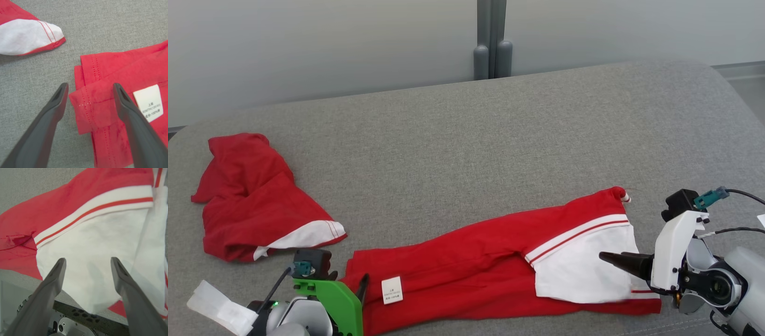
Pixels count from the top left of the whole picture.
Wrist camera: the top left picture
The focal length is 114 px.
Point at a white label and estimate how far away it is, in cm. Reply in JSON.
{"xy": [149, 102], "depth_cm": 10.9}
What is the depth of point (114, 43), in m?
0.153
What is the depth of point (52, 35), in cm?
13.6
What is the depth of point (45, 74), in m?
0.140
